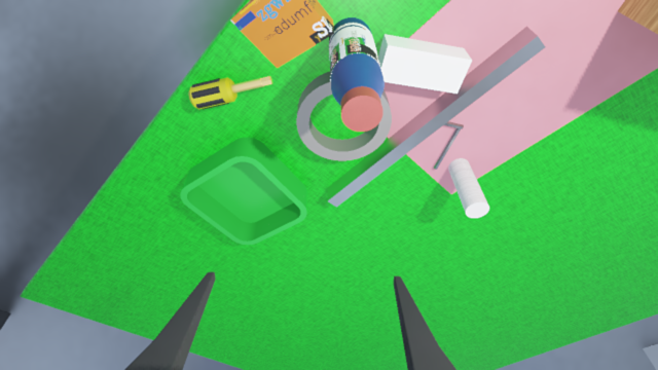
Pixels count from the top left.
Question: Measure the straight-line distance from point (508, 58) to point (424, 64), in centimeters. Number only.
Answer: 8.2

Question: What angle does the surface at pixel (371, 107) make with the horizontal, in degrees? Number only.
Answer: 0

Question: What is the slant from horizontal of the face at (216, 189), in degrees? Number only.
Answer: 0

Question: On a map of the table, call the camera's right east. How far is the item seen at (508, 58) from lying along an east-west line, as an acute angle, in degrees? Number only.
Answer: 47

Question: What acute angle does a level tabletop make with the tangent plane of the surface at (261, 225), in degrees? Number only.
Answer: 89

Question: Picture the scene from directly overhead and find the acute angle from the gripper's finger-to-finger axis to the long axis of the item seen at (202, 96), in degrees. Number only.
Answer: 14

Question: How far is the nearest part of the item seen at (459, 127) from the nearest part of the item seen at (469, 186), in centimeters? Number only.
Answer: 1.3

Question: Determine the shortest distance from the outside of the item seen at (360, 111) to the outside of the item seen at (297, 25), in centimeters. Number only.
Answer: 0.4

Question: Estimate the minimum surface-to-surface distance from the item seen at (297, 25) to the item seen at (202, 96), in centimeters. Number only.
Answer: 1.2

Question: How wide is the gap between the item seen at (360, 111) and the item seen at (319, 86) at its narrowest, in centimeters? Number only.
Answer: 0.9

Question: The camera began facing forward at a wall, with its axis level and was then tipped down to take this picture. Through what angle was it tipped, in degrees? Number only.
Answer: 48

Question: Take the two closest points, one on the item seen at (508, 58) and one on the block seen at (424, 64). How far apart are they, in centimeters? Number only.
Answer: 0.8

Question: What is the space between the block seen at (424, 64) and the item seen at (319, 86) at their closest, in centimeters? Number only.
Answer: 1.0

